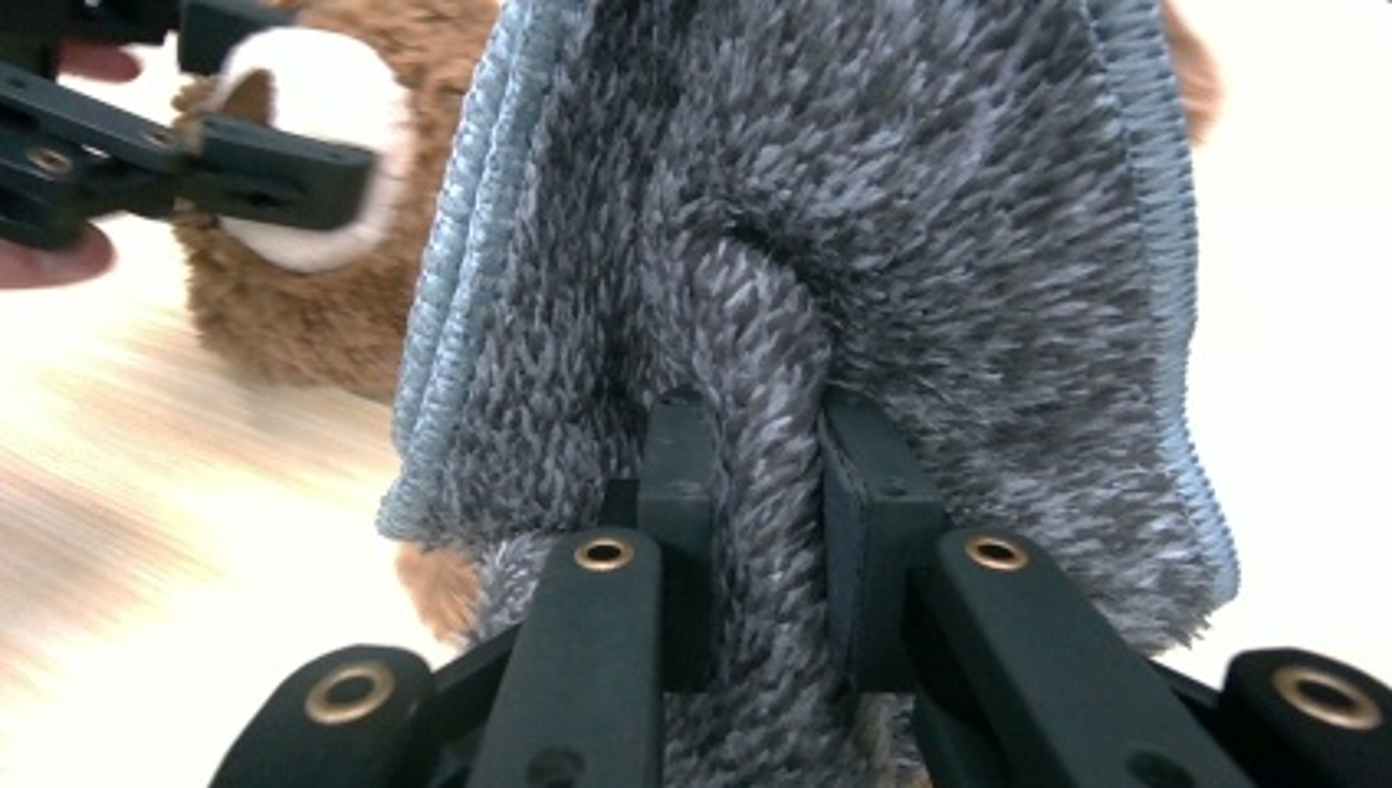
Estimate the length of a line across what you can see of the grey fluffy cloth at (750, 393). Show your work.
True size ≈ 10.4 cm
Edge pixels: (398, 393), (1183, 393)
Size in pixels = 1183 − 398 = 785 px
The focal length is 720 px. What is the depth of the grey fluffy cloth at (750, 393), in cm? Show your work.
Distance = focal length × true size / size in pixels = 720 × 10.4 / 785 = 9.5 cm
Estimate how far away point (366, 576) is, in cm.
22.9
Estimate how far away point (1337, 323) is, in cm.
25.8
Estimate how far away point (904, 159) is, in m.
0.083
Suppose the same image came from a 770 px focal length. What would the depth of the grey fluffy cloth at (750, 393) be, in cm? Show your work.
Distance = focal length × true size / size in pixels = 770 × 10.4 / 785 = 10.2 cm
